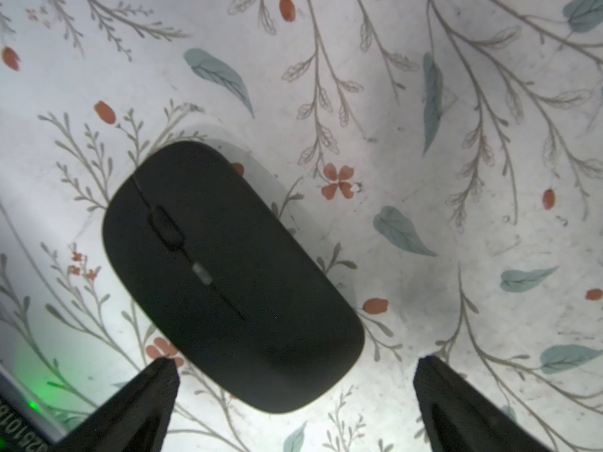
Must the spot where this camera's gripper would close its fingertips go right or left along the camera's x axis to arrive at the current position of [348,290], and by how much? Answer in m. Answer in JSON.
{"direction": "right", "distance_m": 0.023}

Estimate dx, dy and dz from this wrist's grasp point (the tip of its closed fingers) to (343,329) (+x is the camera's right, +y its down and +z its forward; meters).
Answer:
(0.019, -0.013, 0.002)

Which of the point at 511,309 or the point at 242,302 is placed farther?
the point at 511,309

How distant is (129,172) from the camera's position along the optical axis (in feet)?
0.323

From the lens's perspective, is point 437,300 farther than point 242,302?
Yes

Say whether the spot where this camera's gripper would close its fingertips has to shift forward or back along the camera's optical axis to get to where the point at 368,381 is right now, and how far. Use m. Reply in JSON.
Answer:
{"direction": "forward", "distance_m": 0.025}

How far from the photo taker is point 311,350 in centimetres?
9.6

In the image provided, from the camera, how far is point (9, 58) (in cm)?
8.9

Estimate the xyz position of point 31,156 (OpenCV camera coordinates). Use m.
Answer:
(-0.106, -0.025, 0.095)

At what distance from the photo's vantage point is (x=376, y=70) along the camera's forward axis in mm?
98

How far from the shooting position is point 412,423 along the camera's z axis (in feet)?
0.411

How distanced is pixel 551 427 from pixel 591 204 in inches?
4.09

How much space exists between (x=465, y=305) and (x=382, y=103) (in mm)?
90

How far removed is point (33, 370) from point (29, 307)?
0.028 meters

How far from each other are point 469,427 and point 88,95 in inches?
6.29

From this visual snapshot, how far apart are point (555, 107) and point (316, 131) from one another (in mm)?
96

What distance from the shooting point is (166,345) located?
0.365 feet

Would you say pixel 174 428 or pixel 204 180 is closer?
pixel 204 180

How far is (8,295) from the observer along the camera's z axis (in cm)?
10.4

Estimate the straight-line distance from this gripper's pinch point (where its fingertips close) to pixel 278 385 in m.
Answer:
0.011

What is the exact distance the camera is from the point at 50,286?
10.4 centimetres

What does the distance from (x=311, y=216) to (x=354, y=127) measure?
37 millimetres

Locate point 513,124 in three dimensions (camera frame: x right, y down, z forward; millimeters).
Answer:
(85, -38, 105)

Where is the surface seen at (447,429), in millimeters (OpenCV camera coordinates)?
(46, 60, 81)

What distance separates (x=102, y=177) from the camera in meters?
0.098
